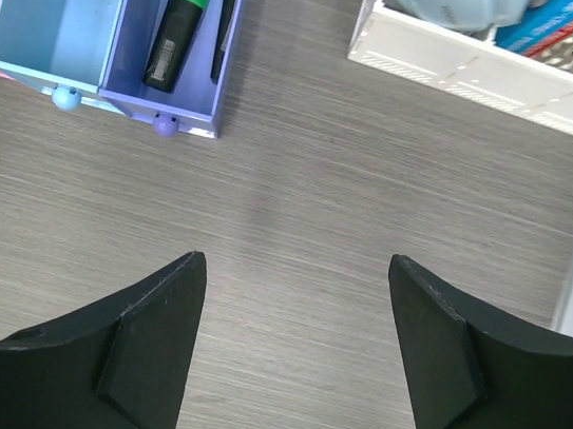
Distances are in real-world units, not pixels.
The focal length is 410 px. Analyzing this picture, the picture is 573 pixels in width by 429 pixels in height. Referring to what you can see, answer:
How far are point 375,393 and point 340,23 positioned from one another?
0.33 m

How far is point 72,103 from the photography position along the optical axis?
30.7 centimetres

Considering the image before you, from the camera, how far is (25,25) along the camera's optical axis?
301mm

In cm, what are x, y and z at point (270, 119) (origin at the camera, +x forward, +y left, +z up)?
(35.4, 1.3, 8.1)

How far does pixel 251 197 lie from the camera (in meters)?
0.35

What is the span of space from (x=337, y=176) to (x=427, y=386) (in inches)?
10.47

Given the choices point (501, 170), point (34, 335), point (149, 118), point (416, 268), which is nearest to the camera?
point (34, 335)

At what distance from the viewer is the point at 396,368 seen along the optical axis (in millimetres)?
363

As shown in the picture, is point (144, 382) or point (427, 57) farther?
point (427, 57)

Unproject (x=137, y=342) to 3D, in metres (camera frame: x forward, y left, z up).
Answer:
(0.090, 0.032, -0.028)

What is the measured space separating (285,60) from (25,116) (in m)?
0.22

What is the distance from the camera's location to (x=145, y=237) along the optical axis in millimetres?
350

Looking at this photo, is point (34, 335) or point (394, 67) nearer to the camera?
point (34, 335)

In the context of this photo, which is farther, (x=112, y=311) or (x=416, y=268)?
(x=416, y=268)

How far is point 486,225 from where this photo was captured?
365 mm

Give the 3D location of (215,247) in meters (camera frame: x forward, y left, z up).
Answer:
(0.353, 0.059, -0.028)

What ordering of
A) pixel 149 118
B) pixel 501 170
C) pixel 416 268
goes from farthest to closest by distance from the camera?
pixel 501 170
pixel 149 118
pixel 416 268

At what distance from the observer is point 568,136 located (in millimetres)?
369

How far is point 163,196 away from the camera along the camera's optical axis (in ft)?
1.15

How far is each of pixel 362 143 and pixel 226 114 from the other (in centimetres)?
11.9

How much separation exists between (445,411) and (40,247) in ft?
1.14

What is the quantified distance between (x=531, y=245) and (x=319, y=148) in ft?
0.70

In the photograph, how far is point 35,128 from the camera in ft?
1.13
